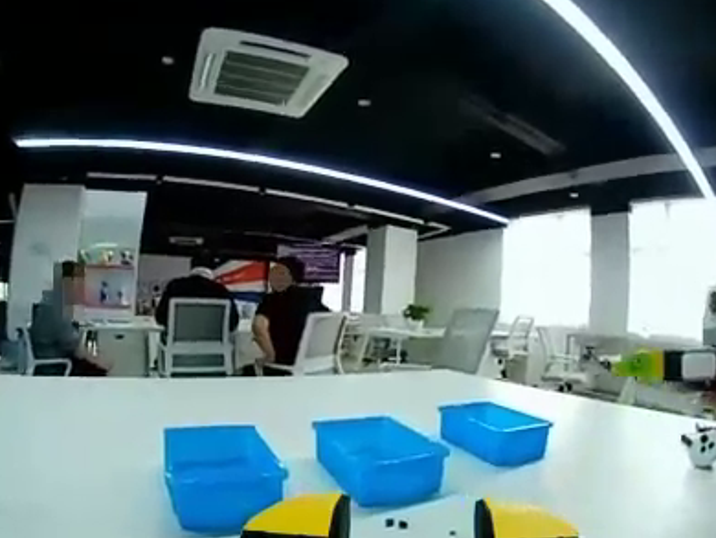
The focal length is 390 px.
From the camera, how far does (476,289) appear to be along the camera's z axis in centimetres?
501.9

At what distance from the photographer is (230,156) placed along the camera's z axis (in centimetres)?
380.2

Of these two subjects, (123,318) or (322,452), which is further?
(123,318)

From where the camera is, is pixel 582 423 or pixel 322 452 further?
pixel 582 423

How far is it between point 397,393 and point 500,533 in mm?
938

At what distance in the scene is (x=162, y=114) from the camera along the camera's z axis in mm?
2971

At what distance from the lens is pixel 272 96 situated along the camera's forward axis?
263.5 cm

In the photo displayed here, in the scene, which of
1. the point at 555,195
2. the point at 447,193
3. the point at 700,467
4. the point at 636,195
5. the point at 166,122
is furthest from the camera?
the point at 447,193

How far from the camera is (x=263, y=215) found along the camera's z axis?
5381 mm

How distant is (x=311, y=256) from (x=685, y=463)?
10.576 ft

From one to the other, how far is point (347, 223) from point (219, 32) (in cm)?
385.8

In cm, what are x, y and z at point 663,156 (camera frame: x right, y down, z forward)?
(309.7, -131.4, 300.5)

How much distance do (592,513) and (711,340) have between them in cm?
23.5

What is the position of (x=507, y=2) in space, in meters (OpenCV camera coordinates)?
(0.787, -1.579, 1.734)

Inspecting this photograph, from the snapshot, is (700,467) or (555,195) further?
(555,195)

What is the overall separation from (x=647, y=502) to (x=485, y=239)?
16.399ft

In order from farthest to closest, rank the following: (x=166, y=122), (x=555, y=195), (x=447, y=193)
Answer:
1. (x=447, y=193)
2. (x=555, y=195)
3. (x=166, y=122)

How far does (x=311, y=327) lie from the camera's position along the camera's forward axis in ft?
7.806

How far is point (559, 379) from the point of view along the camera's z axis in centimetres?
378.7

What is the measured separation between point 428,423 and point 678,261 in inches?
171.26

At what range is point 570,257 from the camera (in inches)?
171.80

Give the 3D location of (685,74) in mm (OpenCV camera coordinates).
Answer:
(2240, -1534, 1771)

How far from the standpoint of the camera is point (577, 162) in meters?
3.640
